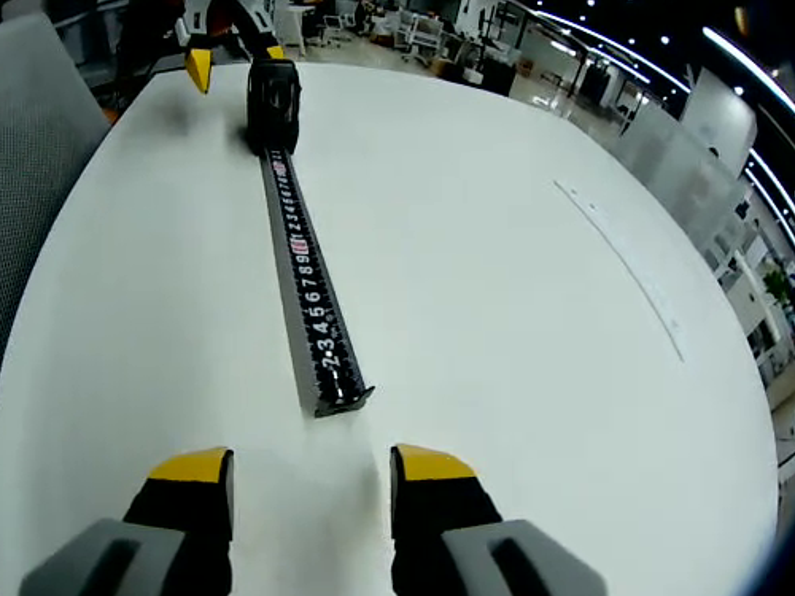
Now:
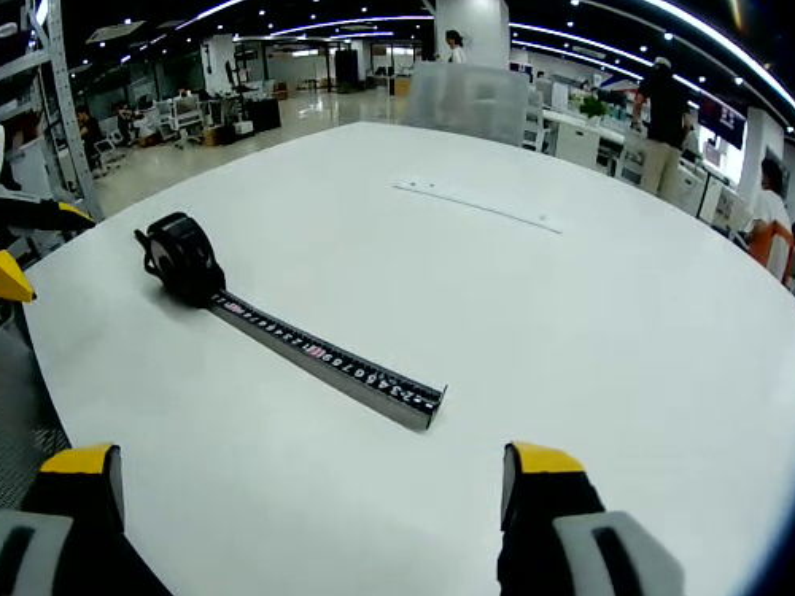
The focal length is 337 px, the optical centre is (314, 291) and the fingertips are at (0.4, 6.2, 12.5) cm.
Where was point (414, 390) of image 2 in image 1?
[343, 361]
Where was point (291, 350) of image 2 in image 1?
[281, 230]
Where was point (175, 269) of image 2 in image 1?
[255, 108]
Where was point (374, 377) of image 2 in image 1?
[321, 312]
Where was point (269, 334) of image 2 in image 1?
[280, 204]
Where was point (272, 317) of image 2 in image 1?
[302, 196]
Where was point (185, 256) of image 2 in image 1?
[262, 97]
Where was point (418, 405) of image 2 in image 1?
[327, 381]
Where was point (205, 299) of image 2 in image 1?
[261, 147]
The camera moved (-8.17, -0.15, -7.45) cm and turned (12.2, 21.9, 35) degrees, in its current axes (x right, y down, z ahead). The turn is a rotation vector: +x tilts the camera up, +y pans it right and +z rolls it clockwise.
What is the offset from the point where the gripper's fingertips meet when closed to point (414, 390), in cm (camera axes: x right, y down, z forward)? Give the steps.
In image 1: (343, 361)
Lens distortion: small
Without the rotation = (343, 361) rotated by (-12.2, -21.9, -35) degrees = (279, 446)
Disparity in x = 279 - 414 = -135 px
Pixels from centre = 279 - 314 = -35 px
Depth = (focal length * move right - pixels from centre * move ahead) / disparity = (337 * (-8.17) - (-35) * (-7.45)) / (-135) = (-2753.29 - 260.75) / (-135) = -3014.04 / (-135) = 22.3 cm
Right of the camera: about 7.0 cm
Down from the camera: about 7.0 cm
From the fingertips = (right, down, depth) - fingertips = (7.0, 7.0, 22.3) - (0.4, 6.2, 12.5) = (6.6, 0.8, 9.8) cm
Is that point where the fingertips would close? no
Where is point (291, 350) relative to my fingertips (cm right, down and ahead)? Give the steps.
In image 1: (281, 230)
Lens distortion: small
Without the rotation = (281, 230) rotated by (-12.2, -21.9, -35) degrees = (136, 371)
Disparity in x = 136 - 291 = -155 px
Pixels from centre = 136 - 314 = -178 px
Depth = (focal length * move right - pixels from centre * move ahead) / disparity = (337 * (-8.17) - (-178) * (-7.45)) / (-155) = (-2753.29 - 1326.1) / (-155) = -4079.39 / (-155) = 26.3 cm
Right of the camera = (x - centre x) * depth / focal length = (291 - 314) * 26.3 / 337 = -1.8 cm
Down from the camera = (y - centre y) * depth / focal length = (350 - 291) * 26.3 / 337 = 4.6 cm
From the fingertips = (right, down, depth) - fingertips = (-1.8, 4.6, 26.3) - (0.4, 6.2, 12.5) = (-2.2, -1.6, 13.8) cm
Is that point where the fingertips would close? no
